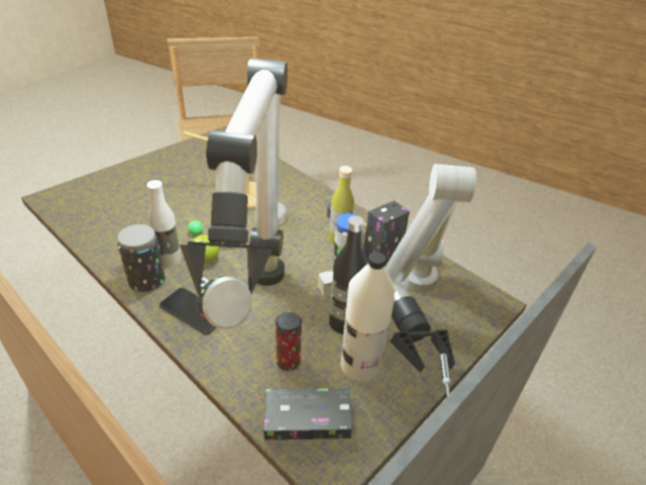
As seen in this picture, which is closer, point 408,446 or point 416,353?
point 408,446

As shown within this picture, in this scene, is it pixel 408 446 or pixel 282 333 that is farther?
pixel 282 333

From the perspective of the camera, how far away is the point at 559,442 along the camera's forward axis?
1.78 meters

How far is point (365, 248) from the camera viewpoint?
1317 millimetres

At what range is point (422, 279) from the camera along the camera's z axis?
1.25m

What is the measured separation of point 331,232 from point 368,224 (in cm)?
14.7

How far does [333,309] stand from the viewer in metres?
1.12

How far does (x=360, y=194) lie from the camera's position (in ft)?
9.67

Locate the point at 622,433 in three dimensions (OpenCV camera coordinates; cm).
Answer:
(111.5, 71.3, 181.0)

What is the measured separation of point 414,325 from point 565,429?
3.885ft

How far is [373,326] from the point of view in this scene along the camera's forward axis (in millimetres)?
943

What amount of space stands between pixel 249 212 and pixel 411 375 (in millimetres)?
696

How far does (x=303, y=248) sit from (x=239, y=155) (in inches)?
23.21

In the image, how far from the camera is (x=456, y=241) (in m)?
2.64

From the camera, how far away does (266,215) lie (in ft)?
3.80

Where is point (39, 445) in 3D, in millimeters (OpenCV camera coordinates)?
(-940, 673, 1710)

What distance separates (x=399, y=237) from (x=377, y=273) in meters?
0.42

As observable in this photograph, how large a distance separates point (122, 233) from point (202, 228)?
260mm

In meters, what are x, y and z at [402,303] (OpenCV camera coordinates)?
(0.171, 0.132, 1.070)

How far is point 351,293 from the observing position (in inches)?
36.44
